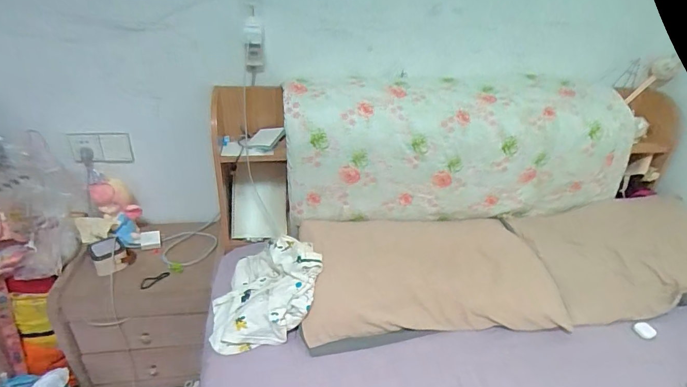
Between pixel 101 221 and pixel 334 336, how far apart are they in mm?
799

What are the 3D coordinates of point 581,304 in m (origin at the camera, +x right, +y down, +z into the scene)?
(0.630, 0.294, 1.062)

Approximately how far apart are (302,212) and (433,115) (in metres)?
0.465

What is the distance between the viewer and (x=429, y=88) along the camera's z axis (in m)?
1.185

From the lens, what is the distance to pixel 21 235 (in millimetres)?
1062

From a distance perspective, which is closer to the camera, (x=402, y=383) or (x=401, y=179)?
(x=402, y=383)

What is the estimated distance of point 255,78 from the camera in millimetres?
1221

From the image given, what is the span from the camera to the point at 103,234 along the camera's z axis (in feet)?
3.961

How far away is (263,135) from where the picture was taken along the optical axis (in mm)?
1160

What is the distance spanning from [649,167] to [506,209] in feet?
1.774

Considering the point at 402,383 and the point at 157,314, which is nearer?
the point at 402,383

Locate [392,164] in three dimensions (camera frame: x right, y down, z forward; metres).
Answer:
(0.138, -0.082, 1.129)

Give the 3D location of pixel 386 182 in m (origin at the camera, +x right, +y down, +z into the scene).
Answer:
(0.122, -0.032, 1.146)

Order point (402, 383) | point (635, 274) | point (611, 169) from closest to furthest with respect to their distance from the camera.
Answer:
point (402, 383)
point (635, 274)
point (611, 169)

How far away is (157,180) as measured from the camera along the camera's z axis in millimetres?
1361

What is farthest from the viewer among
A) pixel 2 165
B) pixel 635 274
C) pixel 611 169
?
pixel 611 169

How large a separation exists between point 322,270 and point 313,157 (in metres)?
0.299

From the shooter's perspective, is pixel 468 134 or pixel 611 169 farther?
pixel 611 169

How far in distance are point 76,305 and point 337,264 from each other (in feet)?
2.370

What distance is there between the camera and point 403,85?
45.61 inches

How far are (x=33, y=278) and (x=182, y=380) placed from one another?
20.36 inches

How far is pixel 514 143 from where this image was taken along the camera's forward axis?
1163mm

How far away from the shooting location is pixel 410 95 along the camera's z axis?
1143 mm
